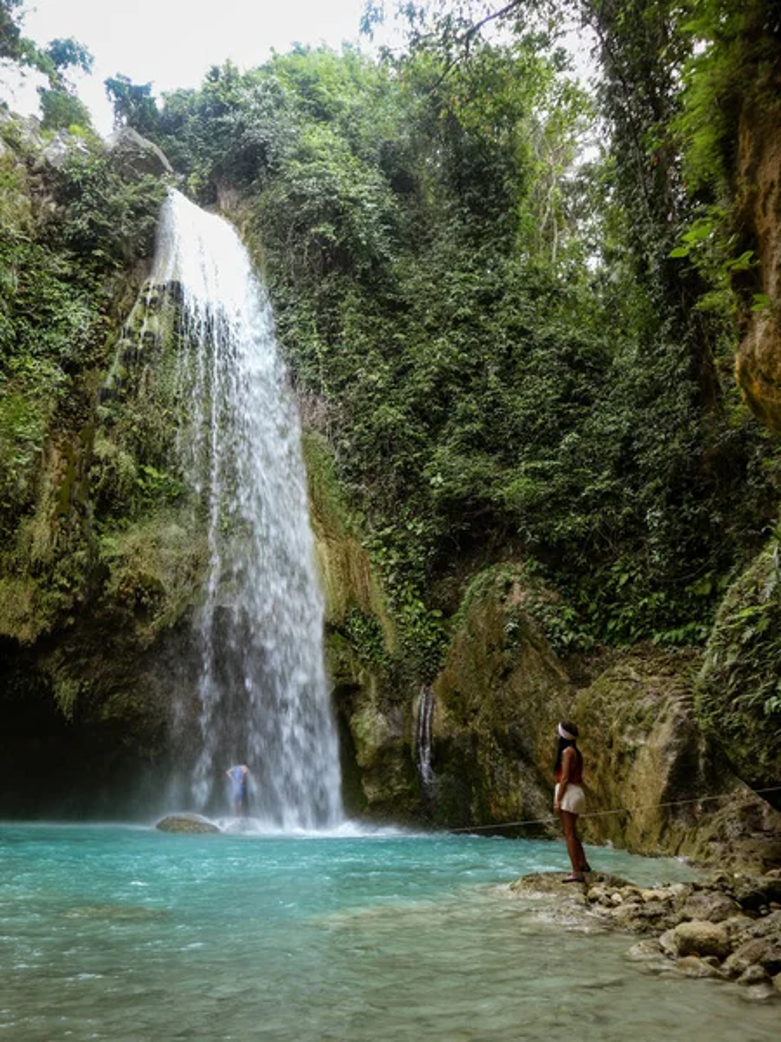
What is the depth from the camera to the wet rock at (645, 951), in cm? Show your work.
Edge pixels: (627, 952), (663, 954)
Real span across the line of sight ~ 18.6 cm
Apparent span = sqrt((663 - 627)**2 + (954 - 952)**2) = 36 px
Focal length ~ 740 px
Depth = focal length * real span / apparent span = 740 * 18.6 / 36 = 382.3 cm
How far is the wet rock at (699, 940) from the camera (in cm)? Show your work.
Edge pixels: (674, 937), (731, 941)
Real span across the line of sight ~ 28.5 cm
Apparent span = sqrt((731 - 674)**2 + (941 - 937)**2) = 57 px
Depth = focal length * real span / apparent span = 740 * 28.5 / 57 = 370.0 cm
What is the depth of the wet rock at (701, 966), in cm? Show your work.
Edge pixels: (674, 964), (721, 973)
Real span across the line of sight ~ 22.5 cm
Apparent span = sqrt((721 - 674)**2 + (973 - 964)**2) = 48 px
Depth = focal length * real span / apparent span = 740 * 22.5 / 48 = 346.9 cm
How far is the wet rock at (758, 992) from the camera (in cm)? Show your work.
Edge pixels: (740, 995), (780, 995)
Real span across the line of sight ~ 17.3 cm
Apparent span = 780 - 740 = 40 px
Depth = focal length * real span / apparent span = 740 * 17.3 / 40 = 320.1 cm
